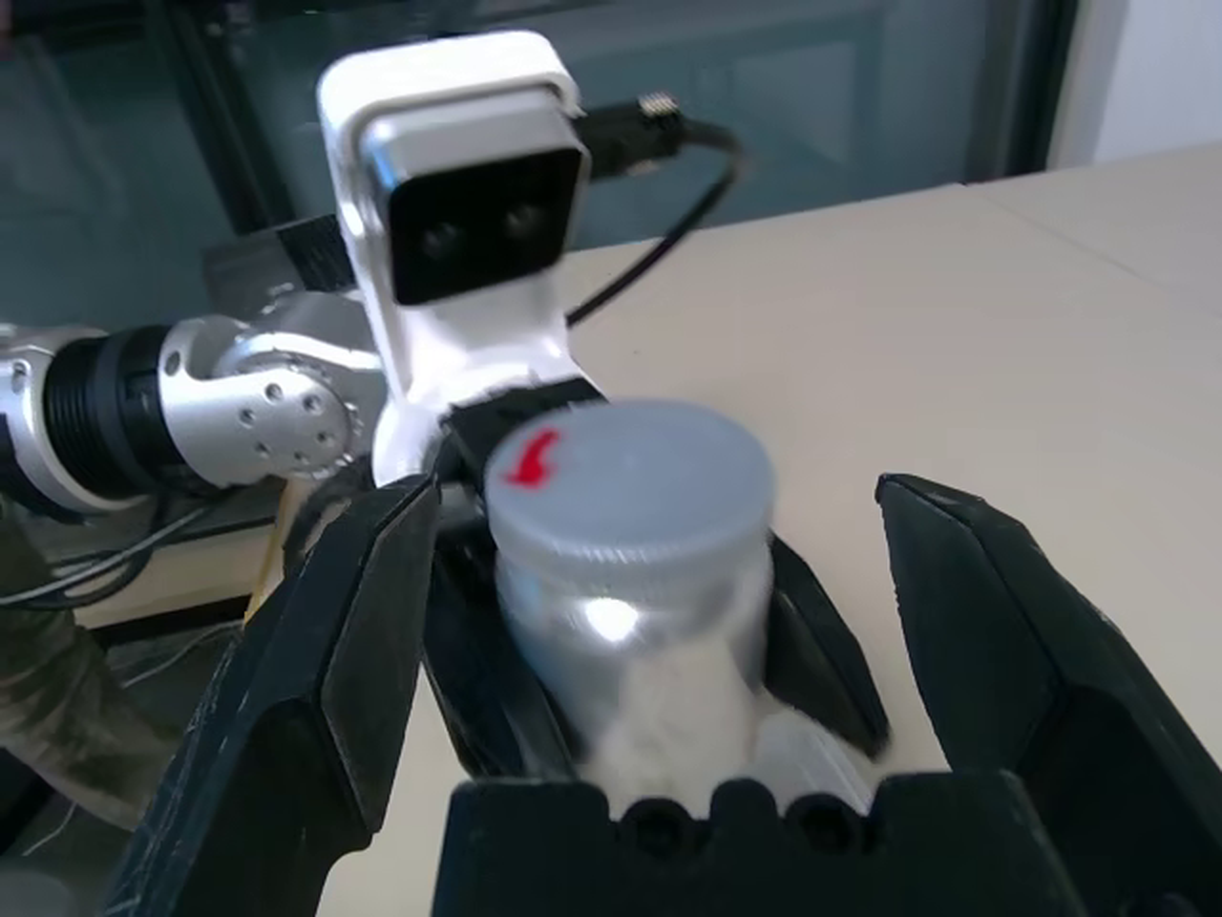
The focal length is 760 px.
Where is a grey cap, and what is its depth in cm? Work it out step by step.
Position in the image: (617, 491)
Edge pixels: (485, 492), (774, 492)
Span in the image = 774 - 485 = 289 px
Real span ≈ 4.8 cm
Distance from the camera = focal length × real span / span in the image = 760 × 4.8 / 289 = 12.6 cm
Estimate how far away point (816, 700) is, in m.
0.142
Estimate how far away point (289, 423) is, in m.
0.226
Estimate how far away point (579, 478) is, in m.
0.129
